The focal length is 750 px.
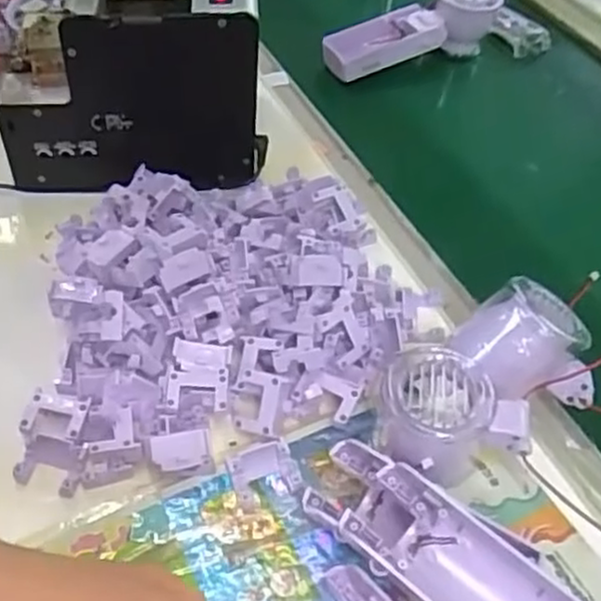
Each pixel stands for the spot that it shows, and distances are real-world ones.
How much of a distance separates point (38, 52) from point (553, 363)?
1.266 ft

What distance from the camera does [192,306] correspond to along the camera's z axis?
439 mm

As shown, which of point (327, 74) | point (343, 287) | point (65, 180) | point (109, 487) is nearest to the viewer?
point (109, 487)

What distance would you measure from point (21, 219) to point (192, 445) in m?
0.236

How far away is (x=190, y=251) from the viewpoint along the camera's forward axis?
45.0cm

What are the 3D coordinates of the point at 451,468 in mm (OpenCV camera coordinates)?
(80, 91, 423)

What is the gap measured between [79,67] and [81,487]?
0.266 meters

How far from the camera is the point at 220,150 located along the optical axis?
531 millimetres

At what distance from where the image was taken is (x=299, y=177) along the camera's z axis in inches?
21.71

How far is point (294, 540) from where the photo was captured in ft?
1.286

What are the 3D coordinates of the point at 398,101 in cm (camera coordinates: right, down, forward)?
(8.7, -18.2, 69.3)

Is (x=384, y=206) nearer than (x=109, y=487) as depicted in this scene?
No

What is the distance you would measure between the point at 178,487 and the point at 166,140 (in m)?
0.248

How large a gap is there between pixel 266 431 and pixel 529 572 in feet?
0.478

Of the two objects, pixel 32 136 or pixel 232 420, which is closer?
pixel 232 420

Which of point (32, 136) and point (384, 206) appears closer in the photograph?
point (32, 136)

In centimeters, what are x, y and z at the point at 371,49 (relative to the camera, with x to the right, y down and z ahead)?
(6.0, -22.1, 66.4)

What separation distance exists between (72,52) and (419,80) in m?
0.379

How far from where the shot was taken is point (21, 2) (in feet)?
1.937

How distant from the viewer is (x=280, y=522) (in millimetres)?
398

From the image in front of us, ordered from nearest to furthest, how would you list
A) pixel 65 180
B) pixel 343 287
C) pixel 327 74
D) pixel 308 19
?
pixel 343 287 < pixel 65 180 < pixel 327 74 < pixel 308 19

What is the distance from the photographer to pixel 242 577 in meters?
0.378

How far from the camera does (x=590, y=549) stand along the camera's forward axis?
402 millimetres
